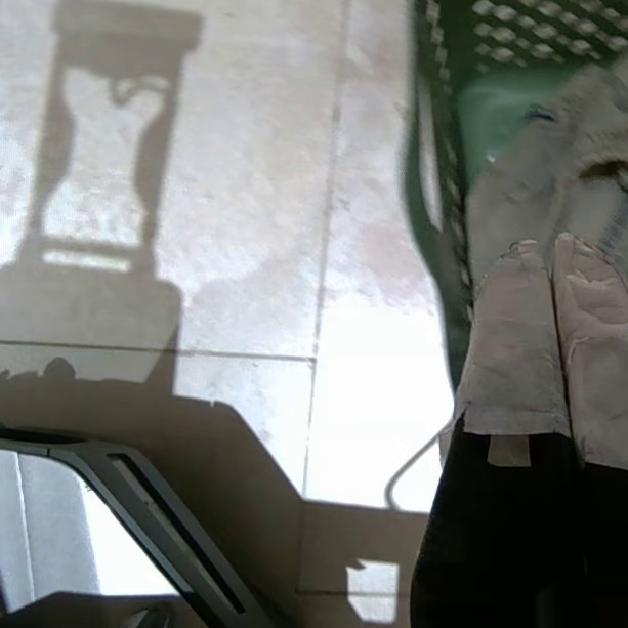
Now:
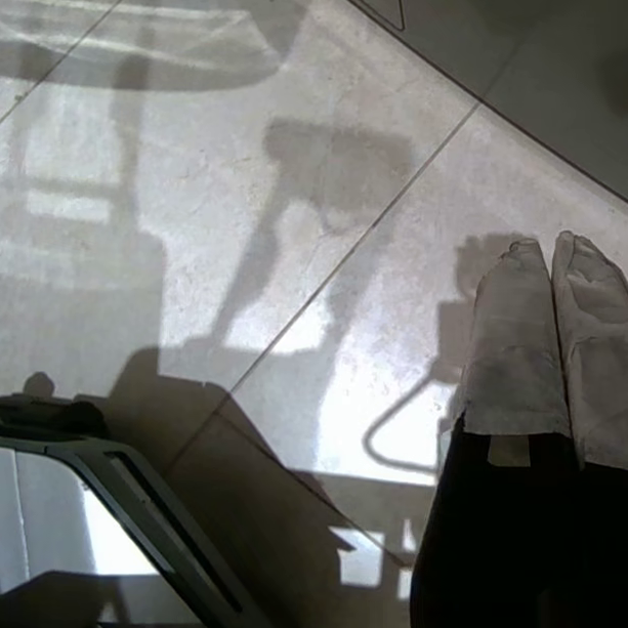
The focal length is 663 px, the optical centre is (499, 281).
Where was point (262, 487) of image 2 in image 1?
[112, 415]
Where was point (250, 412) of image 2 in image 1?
[78, 352]
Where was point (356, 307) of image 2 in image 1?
[148, 227]
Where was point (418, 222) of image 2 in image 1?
[182, 133]
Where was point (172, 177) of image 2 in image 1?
out of view
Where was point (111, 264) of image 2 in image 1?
out of view
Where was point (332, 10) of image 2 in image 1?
out of view
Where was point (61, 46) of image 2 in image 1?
out of view
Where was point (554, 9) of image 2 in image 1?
out of view
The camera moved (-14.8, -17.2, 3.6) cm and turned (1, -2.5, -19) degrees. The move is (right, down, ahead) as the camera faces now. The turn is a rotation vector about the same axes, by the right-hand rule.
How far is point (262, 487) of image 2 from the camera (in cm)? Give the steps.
Same point in image 1: (112, 415)
Lens distortion: too large to triangulate
Estimated depth ~ 59.8 cm
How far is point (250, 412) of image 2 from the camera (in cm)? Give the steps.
Same point in image 1: (78, 352)
Lens distortion: too large to triangulate
Estimated depth ~ 60.5 cm
